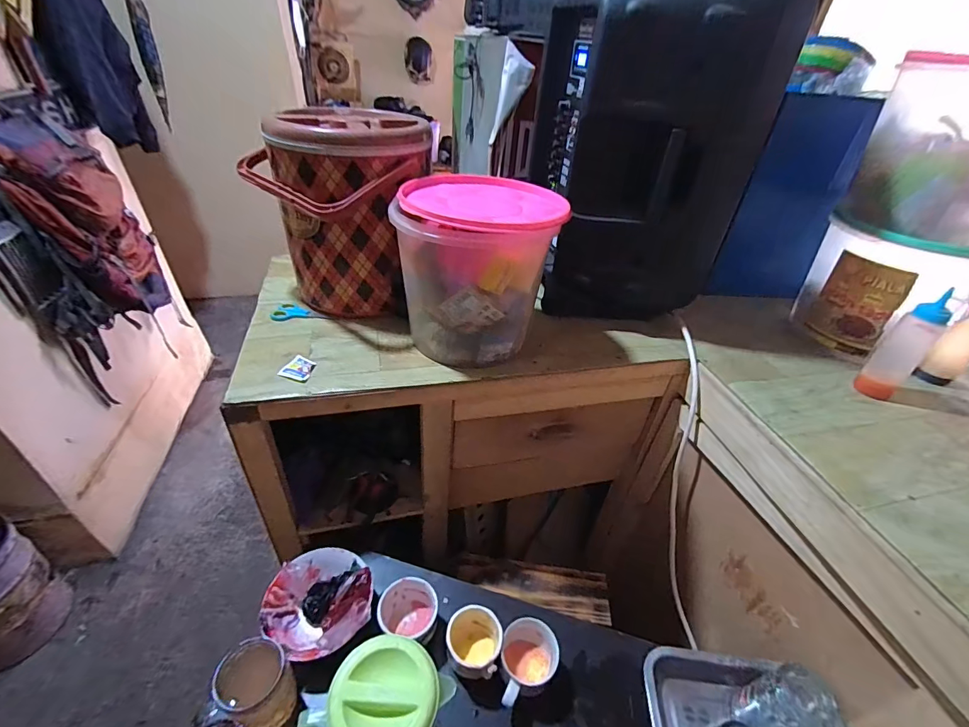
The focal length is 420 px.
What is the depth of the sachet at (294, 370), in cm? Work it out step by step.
Edges: (285, 364), (311, 376)
Physical size ≈ 4.5 cm
Apparent size = √((311 − 285)² + (376 − 364)²) = 29 px
Distance = focal length × physical size ÷ apparent size = 420 × 4.5 ÷ 29 = 65.2 cm
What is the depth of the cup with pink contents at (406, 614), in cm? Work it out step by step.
Edges: (415, 577), (415, 641)
Physical size ≈ 9.8 cm
Apparent size = 641 − 577 = 64 px
Distance = focal length × physical size ÷ apparent size = 420 × 9.8 ÷ 64 = 64.3 cm
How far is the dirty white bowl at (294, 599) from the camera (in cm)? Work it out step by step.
Edges: (315, 549), (315, 660)
Physical size ≈ 16.8 cm
Apparent size = 660 − 549 = 111 px
Distance = focal length × physical size ÷ apparent size = 420 × 16.8 ÷ 111 = 63.6 cm
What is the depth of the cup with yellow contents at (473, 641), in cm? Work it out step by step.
Edges: (473, 604), (473, 679)
Physical size ≈ 10.9 cm
Apparent size = 679 − 604 = 75 px
Distance = focal length × physical size ÷ apparent size = 420 × 10.9 ÷ 75 = 61.0 cm
